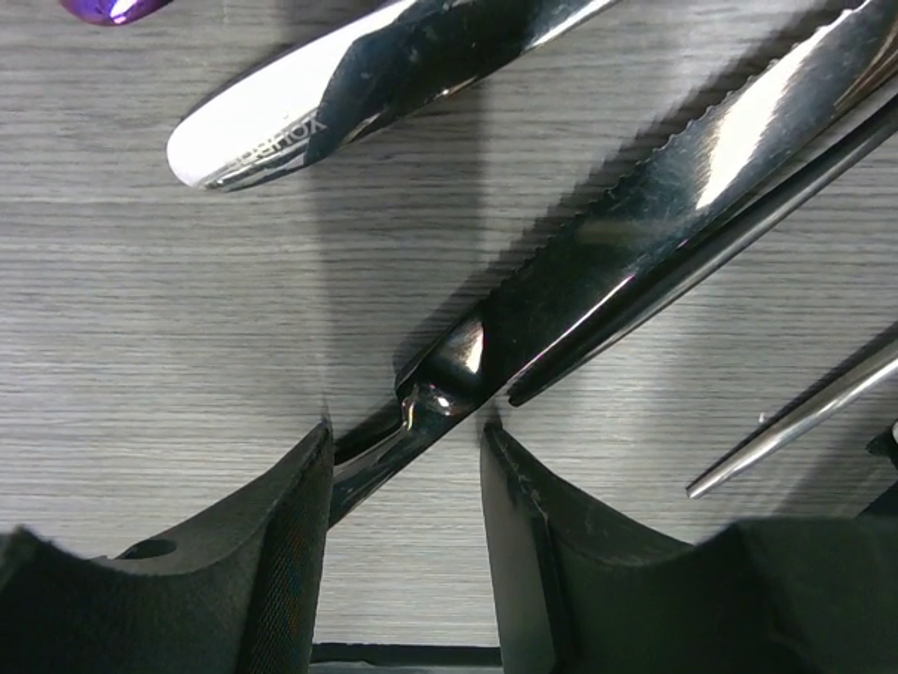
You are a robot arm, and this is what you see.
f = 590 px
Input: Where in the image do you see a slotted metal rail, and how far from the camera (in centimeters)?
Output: Can't see any slotted metal rail.
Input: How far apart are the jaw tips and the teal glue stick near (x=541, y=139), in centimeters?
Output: Teal glue stick not found.
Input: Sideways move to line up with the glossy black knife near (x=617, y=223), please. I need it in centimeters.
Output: Right by 4 centimetres.
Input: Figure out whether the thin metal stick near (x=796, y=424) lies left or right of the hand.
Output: Right.
